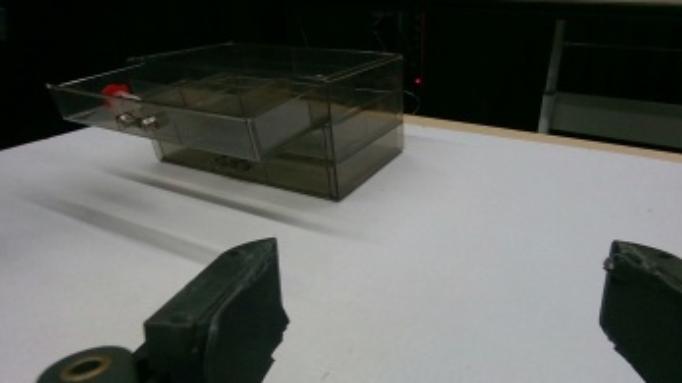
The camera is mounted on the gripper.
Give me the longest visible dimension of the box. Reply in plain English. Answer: From one end to the other, the box is roughly 30.4 centimetres.
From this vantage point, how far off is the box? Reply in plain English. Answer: The estimated depth of the box from the camera is 29.8 centimetres.
